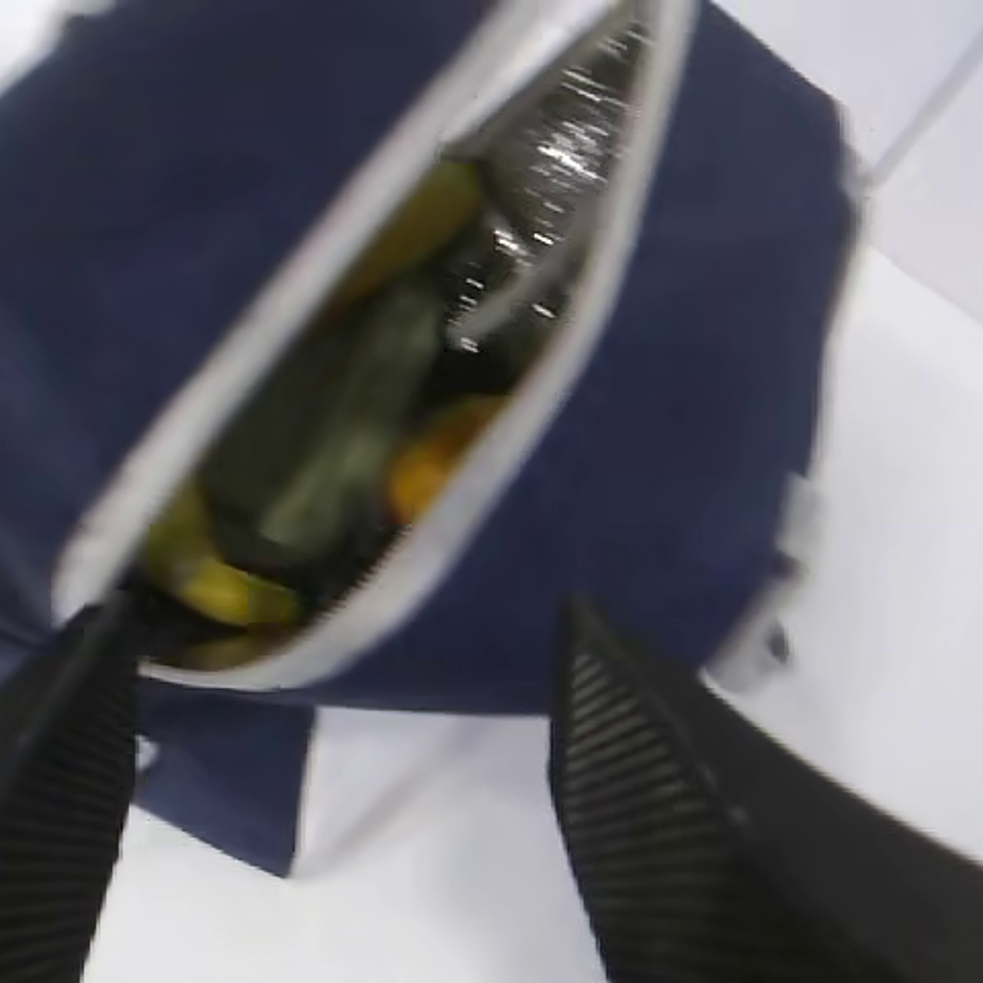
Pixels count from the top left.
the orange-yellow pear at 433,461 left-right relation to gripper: Right
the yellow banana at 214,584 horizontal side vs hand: Left
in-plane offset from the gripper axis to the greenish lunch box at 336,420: 0.002 meters to the right, then 0.047 meters down
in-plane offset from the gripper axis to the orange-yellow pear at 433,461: 0.033 meters to the right, then 0.063 meters down
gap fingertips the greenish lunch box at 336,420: 0.196 meters
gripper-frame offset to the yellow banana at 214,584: 0.029 meters to the left, then 0.054 meters down, then 0.107 meters forward
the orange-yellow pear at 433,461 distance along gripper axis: 0.194 meters
